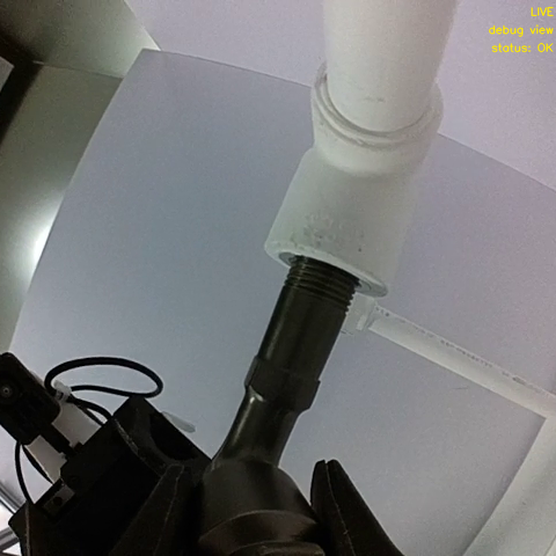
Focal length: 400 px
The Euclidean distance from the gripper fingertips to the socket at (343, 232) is 3 in.
